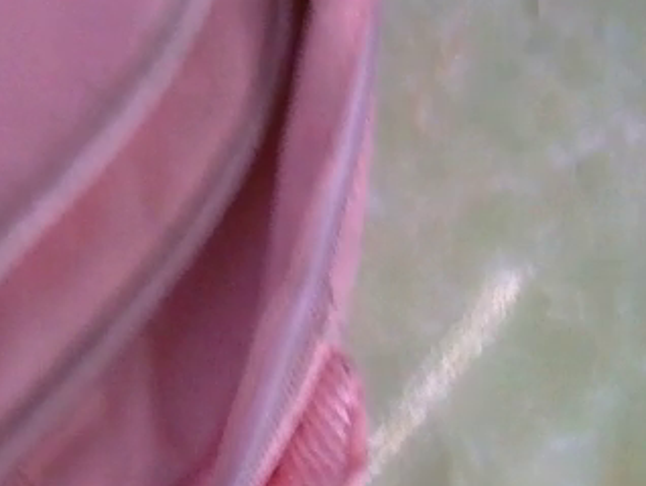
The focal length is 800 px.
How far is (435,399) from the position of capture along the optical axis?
252 mm

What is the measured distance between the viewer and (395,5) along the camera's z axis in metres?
0.254

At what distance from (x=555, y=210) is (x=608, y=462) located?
86 mm

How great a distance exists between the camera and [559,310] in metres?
0.271

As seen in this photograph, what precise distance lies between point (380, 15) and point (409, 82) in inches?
0.86

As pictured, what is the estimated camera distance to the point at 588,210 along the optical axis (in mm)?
277

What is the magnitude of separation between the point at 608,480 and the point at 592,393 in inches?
1.19

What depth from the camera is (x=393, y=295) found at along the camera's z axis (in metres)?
0.248

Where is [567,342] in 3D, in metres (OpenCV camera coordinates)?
(0.079, 0.033, 0.272)

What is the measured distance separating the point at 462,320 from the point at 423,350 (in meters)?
0.016

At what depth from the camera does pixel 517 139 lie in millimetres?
268

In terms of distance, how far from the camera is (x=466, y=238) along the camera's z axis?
259 mm

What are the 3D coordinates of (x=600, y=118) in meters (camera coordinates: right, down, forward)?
(0.089, -0.040, 0.281)

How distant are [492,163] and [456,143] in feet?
0.046

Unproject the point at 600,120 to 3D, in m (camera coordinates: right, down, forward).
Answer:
(0.089, -0.039, 0.281)

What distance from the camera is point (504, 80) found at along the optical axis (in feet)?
0.878

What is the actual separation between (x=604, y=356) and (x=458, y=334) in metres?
0.055

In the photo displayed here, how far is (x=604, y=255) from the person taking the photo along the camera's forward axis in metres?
0.279
